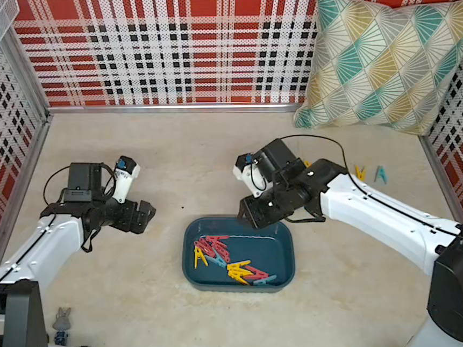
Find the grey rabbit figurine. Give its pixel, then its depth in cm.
(62, 323), 81.4 cm
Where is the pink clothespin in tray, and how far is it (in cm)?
(211, 245), 93.6 cm
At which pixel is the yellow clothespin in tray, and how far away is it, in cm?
(236, 270), 89.7 cm
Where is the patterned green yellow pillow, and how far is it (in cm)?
(376, 67), 96.5 cm
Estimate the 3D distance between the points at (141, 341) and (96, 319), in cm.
10.9
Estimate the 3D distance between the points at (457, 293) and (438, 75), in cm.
70.0
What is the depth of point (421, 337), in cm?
58.2
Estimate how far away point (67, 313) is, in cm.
83.7
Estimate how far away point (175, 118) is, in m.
1.234
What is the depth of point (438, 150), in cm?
118.5
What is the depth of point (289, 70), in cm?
120.8
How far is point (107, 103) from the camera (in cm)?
128.9
